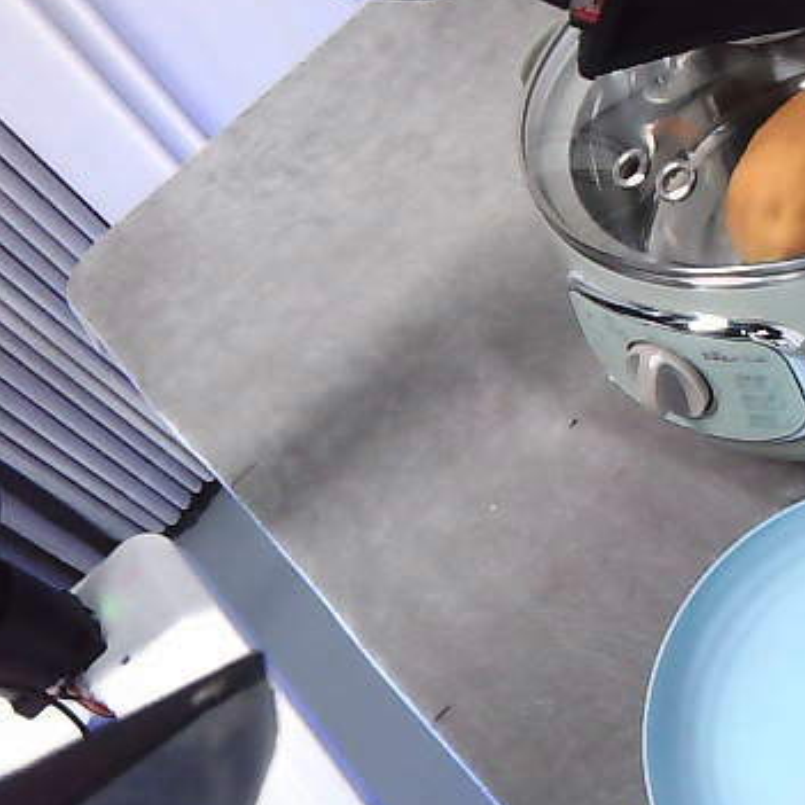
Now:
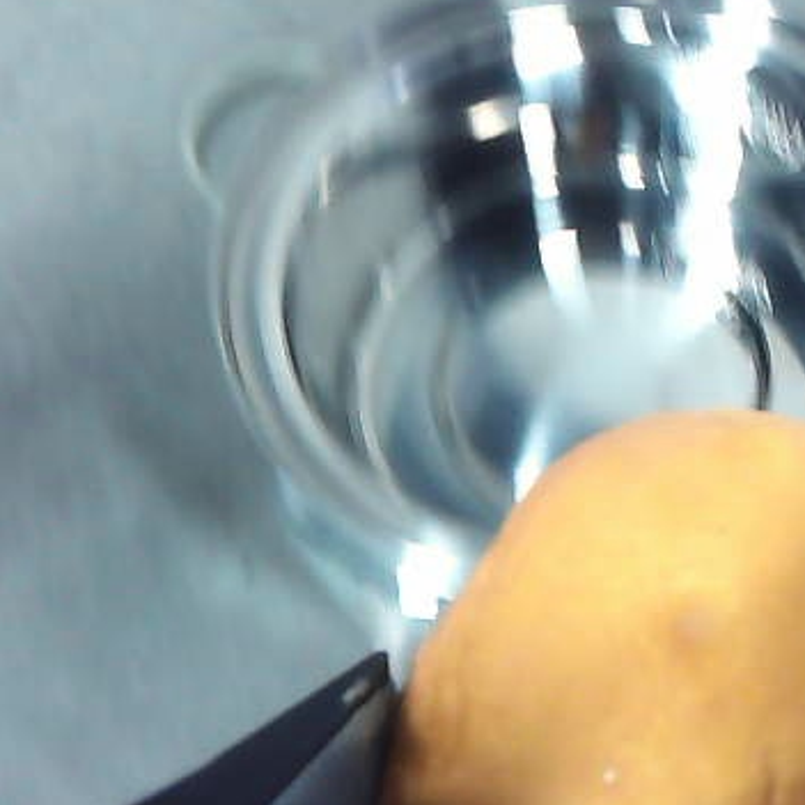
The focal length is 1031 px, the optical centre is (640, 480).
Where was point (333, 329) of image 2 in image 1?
[617, 196]
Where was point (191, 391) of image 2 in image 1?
[538, 313]
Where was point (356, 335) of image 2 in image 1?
[638, 211]
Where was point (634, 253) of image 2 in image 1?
out of view
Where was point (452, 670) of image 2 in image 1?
moved
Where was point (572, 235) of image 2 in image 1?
out of view
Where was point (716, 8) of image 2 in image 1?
out of view
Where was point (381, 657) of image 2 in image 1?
on the gripper
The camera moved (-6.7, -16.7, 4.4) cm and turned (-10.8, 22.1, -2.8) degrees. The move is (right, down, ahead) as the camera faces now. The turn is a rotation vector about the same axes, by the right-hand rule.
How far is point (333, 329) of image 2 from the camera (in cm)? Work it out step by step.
Match in image 1: (617, 196)
Lens distortion: small
Without the rotation = (617, 196) rotated by (10.8, -22.1, 2.8) degrees = (196, -79)
Disparity in y = -79 - 329 = -408 px
Pixels from centre = -79 - 480 = -559 px
Depth = (focal length * move down - pixels from centre * move ahead) / disparity = (1031 * (-16.7) - (-559) * 4.4) / (-408) = (-17217.7 - (-2459.6)) / (-408) = -14758.1 / (-408) = 36.2 cm
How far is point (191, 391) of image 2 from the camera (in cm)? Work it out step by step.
Match in image 1: (538, 313)
Lens distortion: small
Without the rotation = (538, 313) rotated by (10.8, -22.1, 2.8) degrees = (93, 50)
Disparity in y = 50 - 391 = -341 px
Pixels from centre = 50 - 480 = -430 px
Depth = (focal length * move down - pixels from centre * move ahead) / disparity = (1031 * (-16.7) - (-430) * 4.4) / (-341) = (-17217.7 - (-1892)) / (-341) = -15325.7 / (-341) = 44.9 cm
